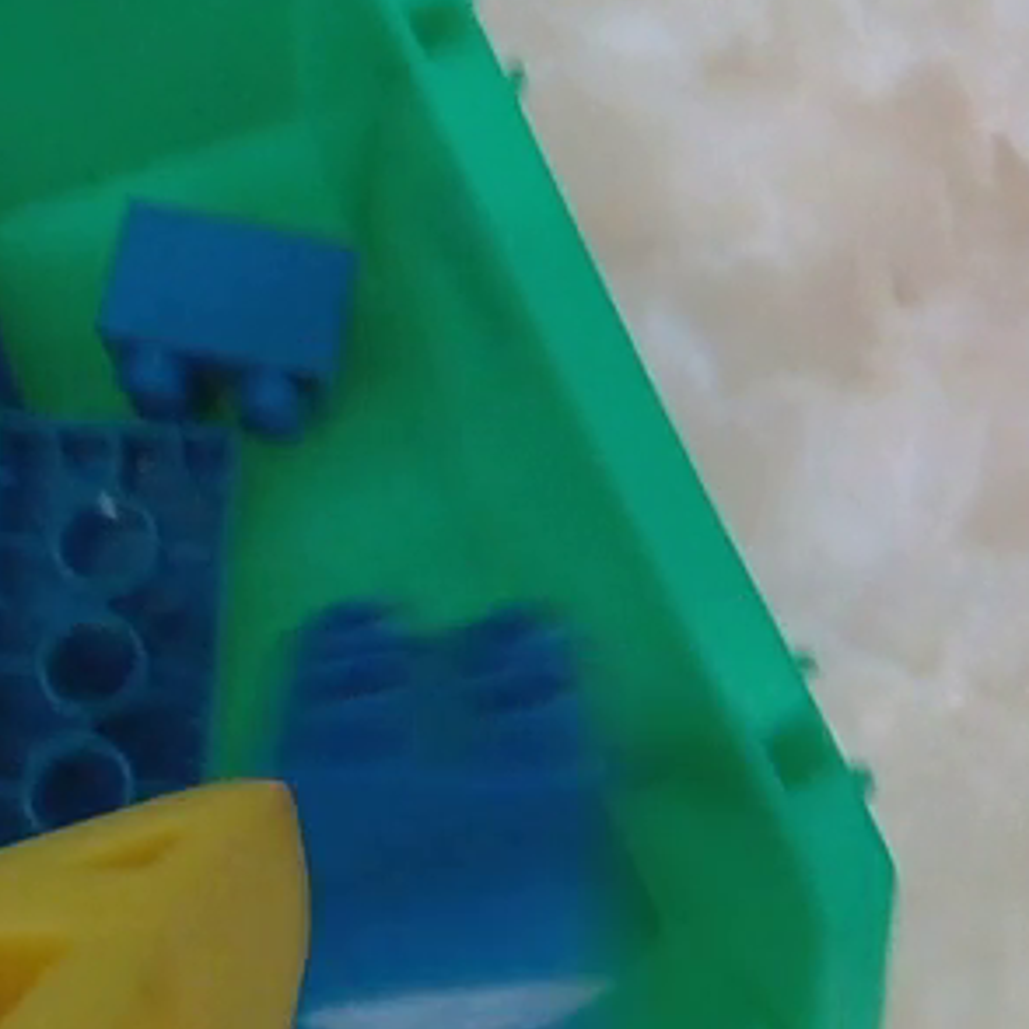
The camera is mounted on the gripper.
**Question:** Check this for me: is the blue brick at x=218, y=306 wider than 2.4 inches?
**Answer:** no

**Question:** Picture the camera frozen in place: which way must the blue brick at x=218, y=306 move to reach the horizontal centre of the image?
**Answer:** right

